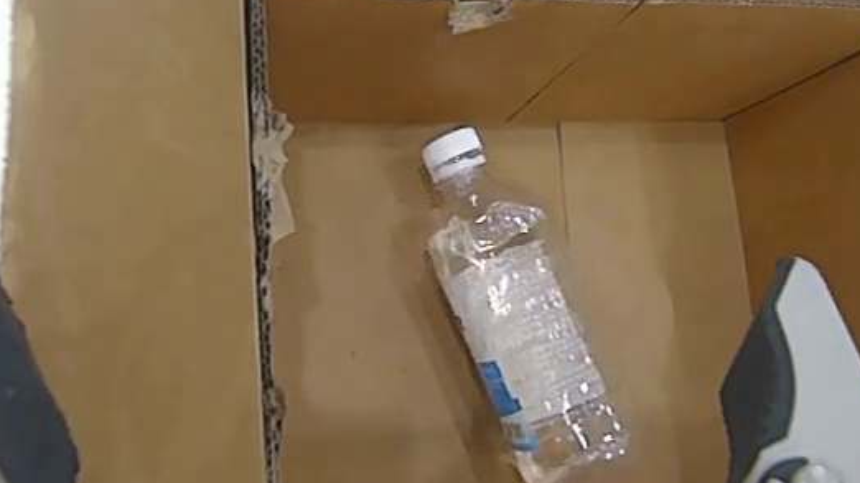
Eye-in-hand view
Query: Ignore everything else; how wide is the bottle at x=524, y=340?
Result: 58 millimeters
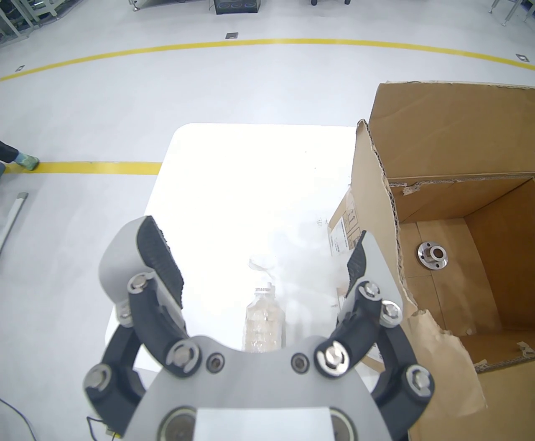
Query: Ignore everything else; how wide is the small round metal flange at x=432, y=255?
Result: 55 millimeters
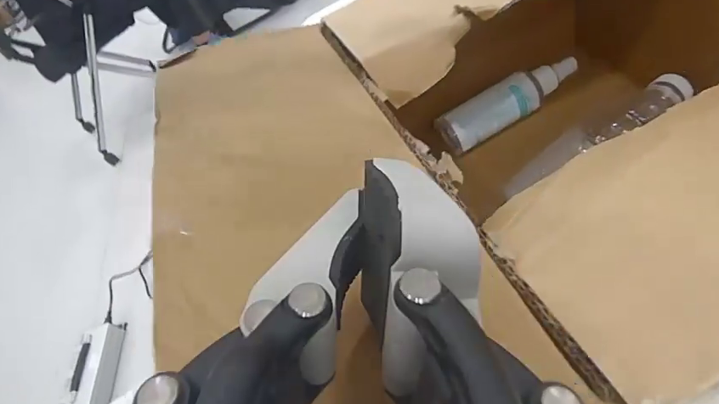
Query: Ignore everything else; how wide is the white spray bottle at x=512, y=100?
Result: 40 millimeters
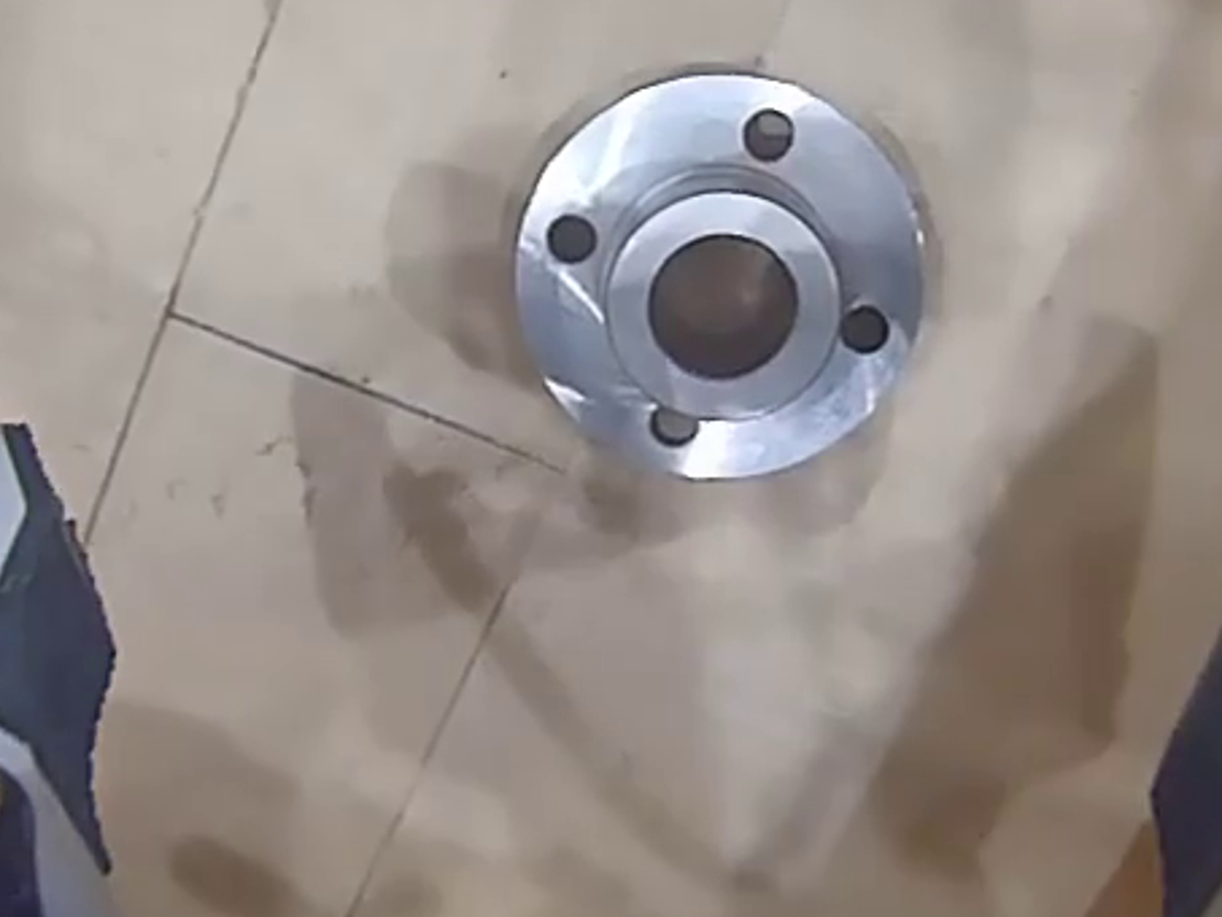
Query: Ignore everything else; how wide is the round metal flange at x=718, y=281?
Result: 53 millimeters
